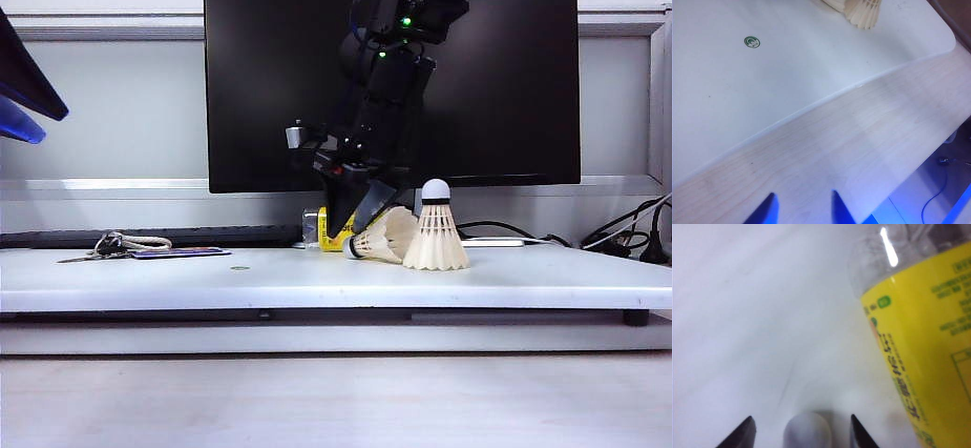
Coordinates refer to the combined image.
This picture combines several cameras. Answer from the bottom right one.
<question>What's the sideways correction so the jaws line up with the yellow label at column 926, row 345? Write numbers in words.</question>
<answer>Five centimetres right</answer>
